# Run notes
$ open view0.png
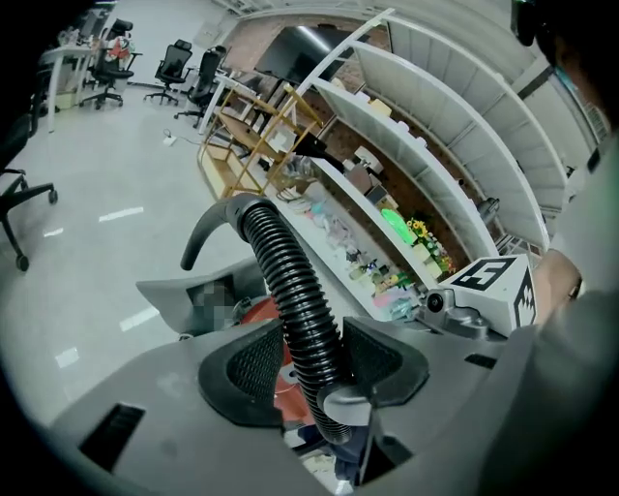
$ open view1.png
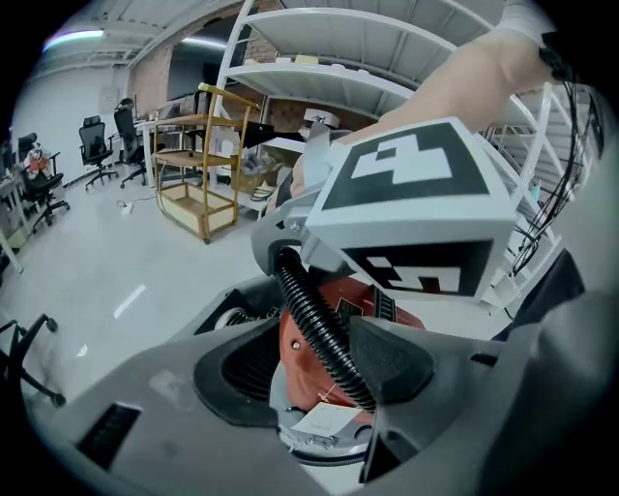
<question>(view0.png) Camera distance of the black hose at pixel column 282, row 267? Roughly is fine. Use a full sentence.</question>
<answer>The black hose at pixel column 282, row 267 is at a depth of 10 centimetres.</answer>
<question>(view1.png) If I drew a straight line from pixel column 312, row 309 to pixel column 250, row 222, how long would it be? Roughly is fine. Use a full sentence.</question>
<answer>The distance from pixel column 312, row 309 to pixel column 250, row 222 is 106 centimetres.</answer>
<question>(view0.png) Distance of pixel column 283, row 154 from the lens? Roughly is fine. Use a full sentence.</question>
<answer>The range from the camera to pixel column 283, row 154 is 91 centimetres.</answer>
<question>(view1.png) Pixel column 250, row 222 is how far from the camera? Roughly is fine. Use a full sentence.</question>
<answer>The camera sees pixel column 250, row 222 at a depth of 104 centimetres.</answer>
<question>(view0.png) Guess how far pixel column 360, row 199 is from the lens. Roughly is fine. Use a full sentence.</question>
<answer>The depth at pixel column 360, row 199 is 78 centimetres.</answer>
